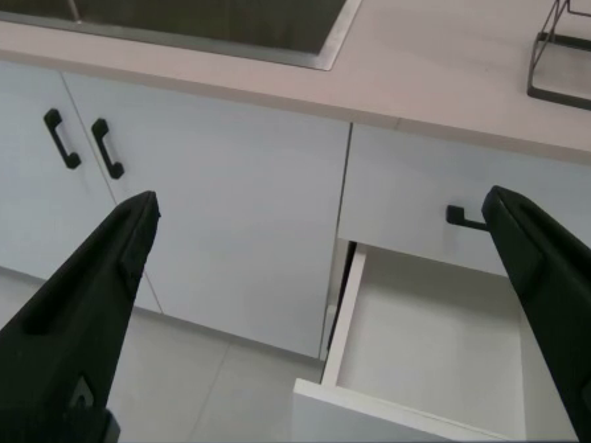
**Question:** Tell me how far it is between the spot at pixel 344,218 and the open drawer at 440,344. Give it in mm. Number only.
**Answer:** 298

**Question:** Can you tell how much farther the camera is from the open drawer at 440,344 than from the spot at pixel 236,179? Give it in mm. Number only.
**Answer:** 112

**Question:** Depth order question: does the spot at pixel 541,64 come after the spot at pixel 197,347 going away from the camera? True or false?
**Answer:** False

